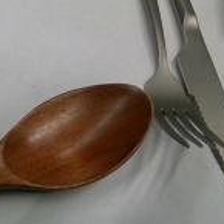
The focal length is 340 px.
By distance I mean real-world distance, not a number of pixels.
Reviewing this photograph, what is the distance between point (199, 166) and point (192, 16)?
0.100m

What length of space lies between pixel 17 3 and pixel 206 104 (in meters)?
0.122

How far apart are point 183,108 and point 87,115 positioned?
5.1cm

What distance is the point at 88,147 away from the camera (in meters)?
0.140

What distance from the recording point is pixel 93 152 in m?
0.139

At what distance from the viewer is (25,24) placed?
18.7cm

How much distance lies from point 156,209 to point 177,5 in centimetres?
13.3

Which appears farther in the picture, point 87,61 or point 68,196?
point 87,61

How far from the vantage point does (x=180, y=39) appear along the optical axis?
202 millimetres

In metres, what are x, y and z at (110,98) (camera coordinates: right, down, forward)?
(-0.001, -0.006, 0.150)

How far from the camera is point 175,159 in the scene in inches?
6.14

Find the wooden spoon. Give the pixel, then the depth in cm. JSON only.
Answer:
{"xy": [70, 138], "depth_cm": 14.1}

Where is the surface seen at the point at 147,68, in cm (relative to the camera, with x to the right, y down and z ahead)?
(1.9, -2.4, 18.5)

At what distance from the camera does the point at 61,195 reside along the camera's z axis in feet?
0.448

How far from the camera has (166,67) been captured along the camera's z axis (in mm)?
185

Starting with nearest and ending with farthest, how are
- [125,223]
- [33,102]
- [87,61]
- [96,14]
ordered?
1. [125,223]
2. [33,102]
3. [87,61]
4. [96,14]

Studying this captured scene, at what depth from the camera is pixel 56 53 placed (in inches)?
7.04

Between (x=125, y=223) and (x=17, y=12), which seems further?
(x=17, y=12)
